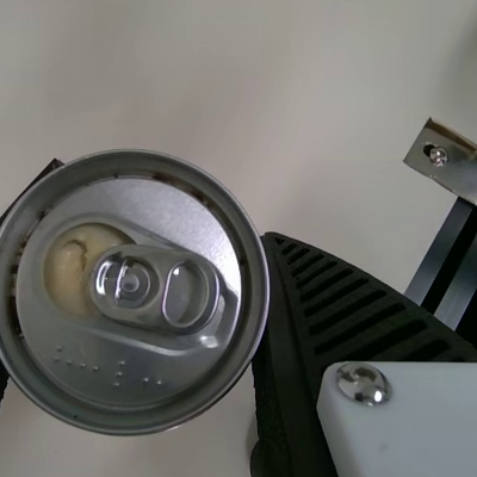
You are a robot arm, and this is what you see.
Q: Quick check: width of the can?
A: 2.3 inches
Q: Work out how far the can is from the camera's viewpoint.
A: 3.8 inches
